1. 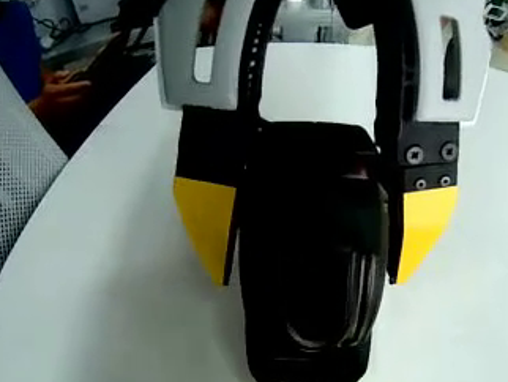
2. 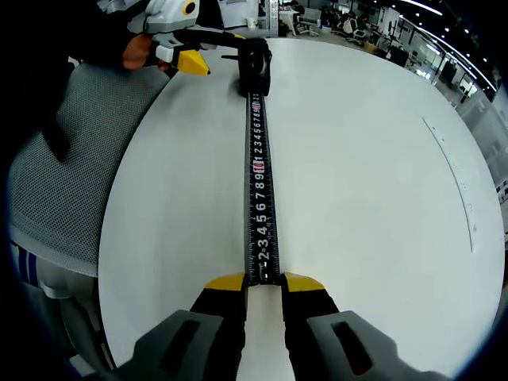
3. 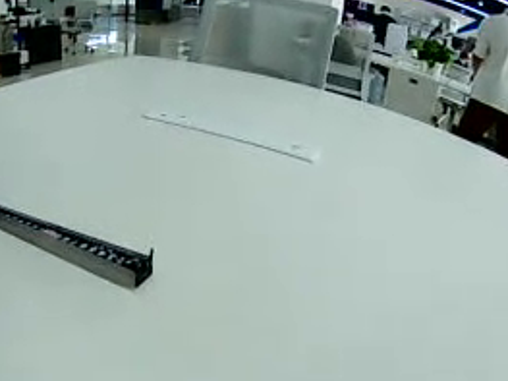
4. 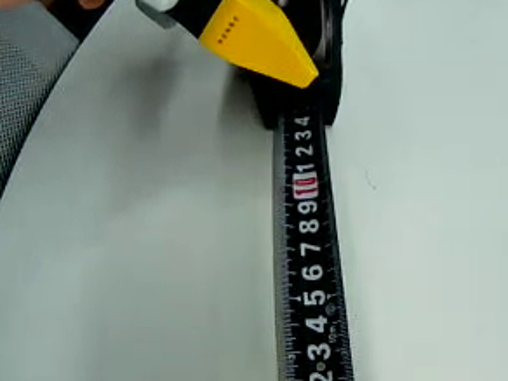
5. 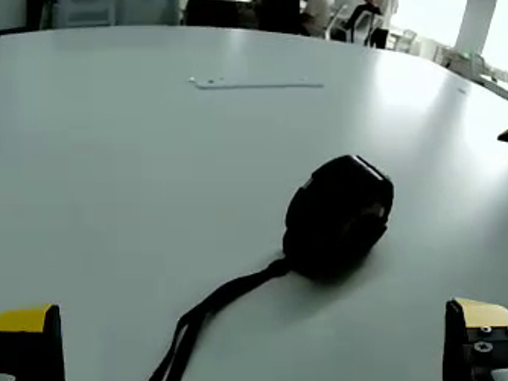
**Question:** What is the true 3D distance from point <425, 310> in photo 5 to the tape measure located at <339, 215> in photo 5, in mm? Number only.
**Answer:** 114

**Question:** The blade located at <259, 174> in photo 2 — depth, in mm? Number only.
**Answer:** 143

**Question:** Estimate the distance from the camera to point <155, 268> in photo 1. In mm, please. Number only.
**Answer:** 173

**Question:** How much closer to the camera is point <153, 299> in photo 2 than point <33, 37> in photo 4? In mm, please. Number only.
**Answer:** 166

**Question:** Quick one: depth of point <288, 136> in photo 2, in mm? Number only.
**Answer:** 185

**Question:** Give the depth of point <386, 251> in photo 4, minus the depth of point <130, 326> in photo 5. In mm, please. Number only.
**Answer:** -42

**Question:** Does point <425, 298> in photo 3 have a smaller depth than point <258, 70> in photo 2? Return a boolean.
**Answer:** False

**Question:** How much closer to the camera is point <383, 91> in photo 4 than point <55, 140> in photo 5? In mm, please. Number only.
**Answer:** 128

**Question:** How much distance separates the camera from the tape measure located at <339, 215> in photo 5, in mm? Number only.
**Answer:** 222

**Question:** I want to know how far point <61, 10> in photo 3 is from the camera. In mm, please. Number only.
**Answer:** 5296

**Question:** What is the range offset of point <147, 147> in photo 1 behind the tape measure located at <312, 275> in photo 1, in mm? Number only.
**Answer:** 179

